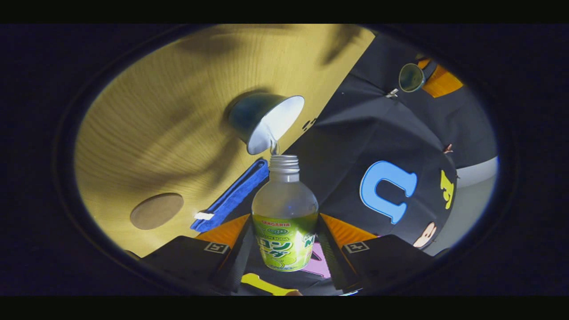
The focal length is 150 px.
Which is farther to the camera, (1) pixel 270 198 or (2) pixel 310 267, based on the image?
(2) pixel 310 267

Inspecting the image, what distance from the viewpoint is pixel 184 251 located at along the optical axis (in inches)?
2.20

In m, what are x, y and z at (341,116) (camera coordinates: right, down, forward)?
(0.227, -0.218, 0.522)

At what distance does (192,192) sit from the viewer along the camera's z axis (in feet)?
0.58

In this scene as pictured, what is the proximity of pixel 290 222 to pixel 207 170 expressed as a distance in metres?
0.14

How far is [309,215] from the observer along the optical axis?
0.379 ft

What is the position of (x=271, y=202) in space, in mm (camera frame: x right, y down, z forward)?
(-12, 37, 115)

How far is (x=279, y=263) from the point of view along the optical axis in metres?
0.12

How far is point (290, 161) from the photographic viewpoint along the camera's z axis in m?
0.12

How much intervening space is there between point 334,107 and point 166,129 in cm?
58.5

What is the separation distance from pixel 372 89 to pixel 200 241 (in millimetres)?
656

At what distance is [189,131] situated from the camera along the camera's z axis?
0.331 ft

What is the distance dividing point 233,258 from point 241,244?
0.02m

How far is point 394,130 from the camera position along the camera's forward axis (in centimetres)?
41.1

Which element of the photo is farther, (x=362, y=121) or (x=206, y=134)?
(x=362, y=121)

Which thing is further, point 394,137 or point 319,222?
point 394,137

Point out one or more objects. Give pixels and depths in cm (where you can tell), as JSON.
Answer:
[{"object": "white-lined teacup", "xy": [266, 120]}, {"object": "bottle", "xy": [284, 209], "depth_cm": 11.1}, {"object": "round brown coaster", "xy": [156, 210]}, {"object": "lid", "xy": [410, 78]}]

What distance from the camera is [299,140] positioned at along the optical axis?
23.19 inches
